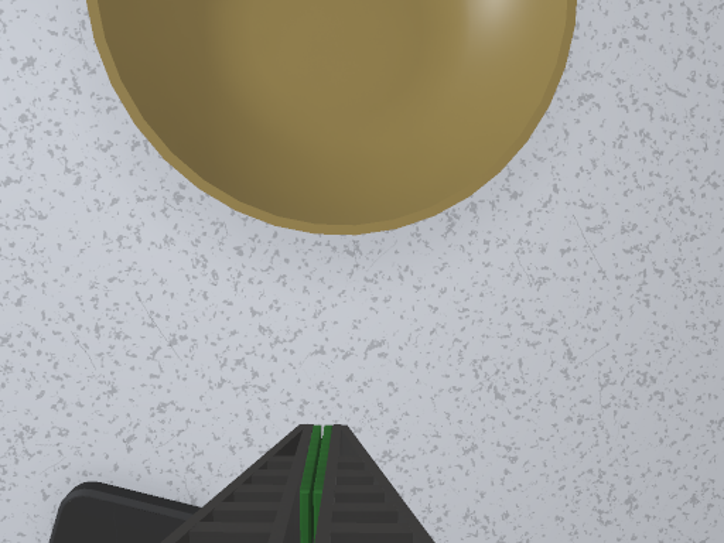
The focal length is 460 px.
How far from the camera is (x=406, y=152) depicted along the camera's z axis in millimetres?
160

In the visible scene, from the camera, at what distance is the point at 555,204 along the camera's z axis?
17.7 centimetres

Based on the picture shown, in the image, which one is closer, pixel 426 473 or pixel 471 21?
pixel 471 21

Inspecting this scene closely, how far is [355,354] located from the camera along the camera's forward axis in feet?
0.58

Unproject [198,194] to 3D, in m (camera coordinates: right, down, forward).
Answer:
(-0.059, -0.028, 0.166)

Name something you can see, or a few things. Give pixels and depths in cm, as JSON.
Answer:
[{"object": "bowl", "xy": [335, 98], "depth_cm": 16.3}]

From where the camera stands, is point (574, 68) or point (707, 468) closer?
point (574, 68)

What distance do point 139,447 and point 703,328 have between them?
0.23m

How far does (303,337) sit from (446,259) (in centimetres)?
6.2

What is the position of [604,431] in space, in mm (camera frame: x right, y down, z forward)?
(100, 66, 189)

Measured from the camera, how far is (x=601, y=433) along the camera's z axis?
18.8cm

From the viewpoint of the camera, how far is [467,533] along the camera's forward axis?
0.618ft

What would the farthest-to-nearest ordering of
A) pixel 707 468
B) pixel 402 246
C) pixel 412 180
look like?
pixel 707 468 → pixel 402 246 → pixel 412 180

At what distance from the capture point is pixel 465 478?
0.19 meters

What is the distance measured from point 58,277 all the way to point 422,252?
133 mm

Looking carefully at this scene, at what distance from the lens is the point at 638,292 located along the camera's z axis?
0.18 metres

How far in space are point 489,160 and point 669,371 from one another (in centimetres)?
12.3

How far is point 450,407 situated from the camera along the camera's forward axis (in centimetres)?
18.2
